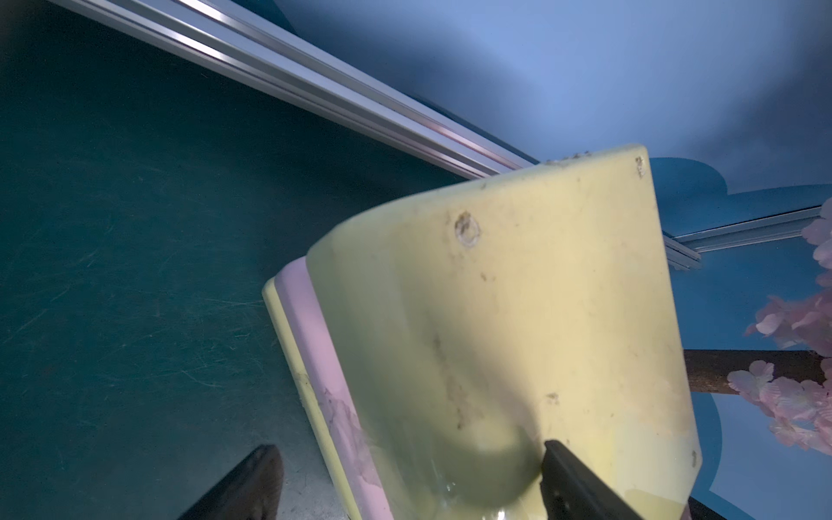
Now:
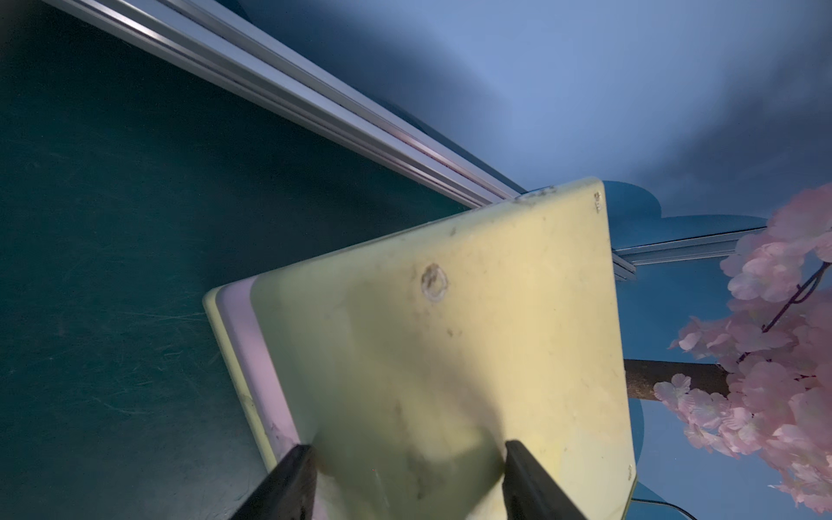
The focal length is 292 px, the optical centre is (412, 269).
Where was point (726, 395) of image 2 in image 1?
[821, 383]
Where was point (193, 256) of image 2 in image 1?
[256, 249]
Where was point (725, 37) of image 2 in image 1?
out of view
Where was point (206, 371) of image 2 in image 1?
[269, 352]
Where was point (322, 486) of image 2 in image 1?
moved
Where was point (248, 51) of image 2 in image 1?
[298, 63]
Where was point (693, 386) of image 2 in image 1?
[778, 374]
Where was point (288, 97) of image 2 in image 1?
[332, 100]
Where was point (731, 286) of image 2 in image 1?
[817, 255]
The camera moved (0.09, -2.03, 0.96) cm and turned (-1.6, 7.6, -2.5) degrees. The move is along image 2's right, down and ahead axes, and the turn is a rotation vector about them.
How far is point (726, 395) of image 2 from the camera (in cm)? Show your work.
In image 1: (821, 383)
Lens distortion: small, but non-square pixels can throw off triangulation
Depth by eye ≈ 31.9 cm
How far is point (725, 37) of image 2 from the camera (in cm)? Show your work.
In image 1: out of view, so can't triangulate
Depth by eye ≈ 21.9 cm
